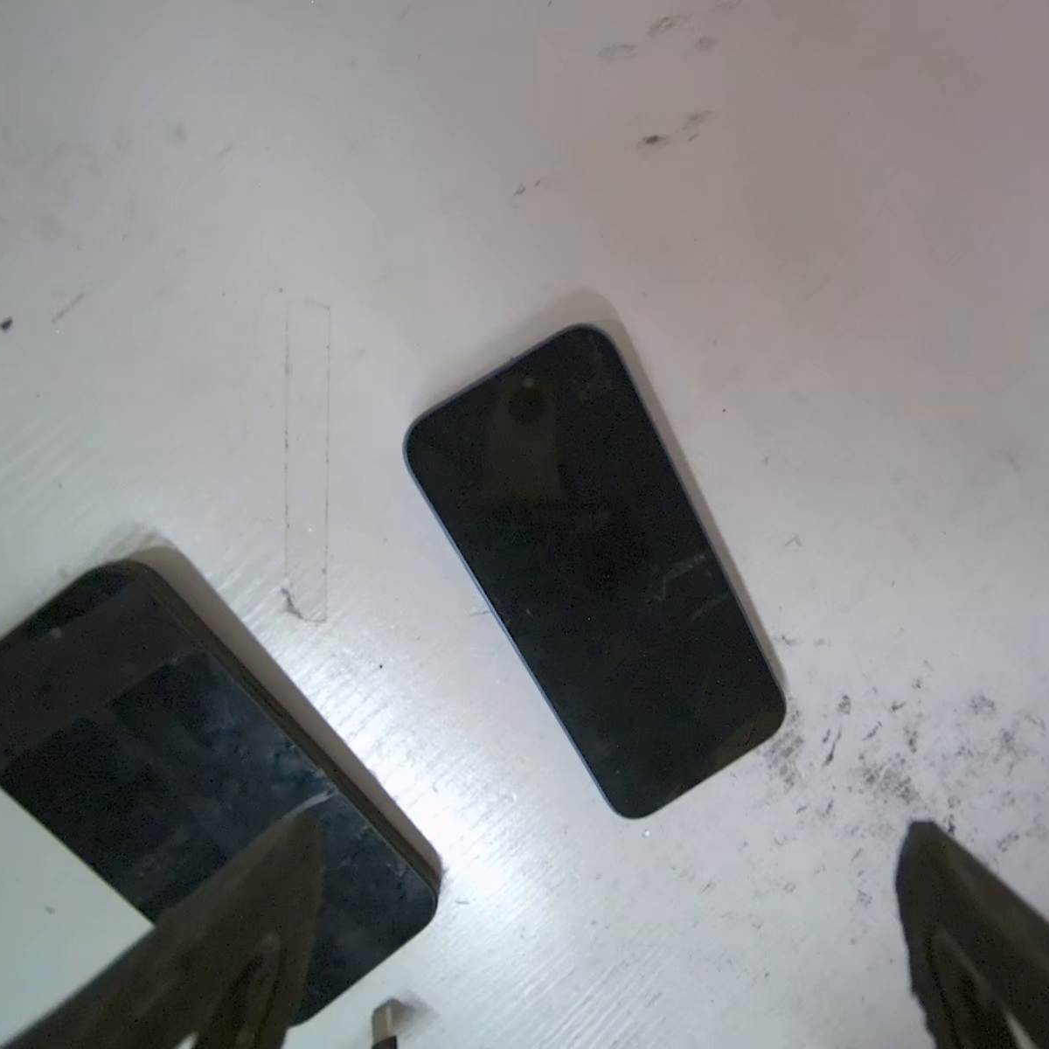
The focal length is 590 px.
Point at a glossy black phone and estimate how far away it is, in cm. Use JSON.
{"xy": [537, 461], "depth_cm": 18.1}
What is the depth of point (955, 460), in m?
0.21
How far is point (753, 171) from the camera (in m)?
0.18
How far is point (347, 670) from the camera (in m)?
0.19
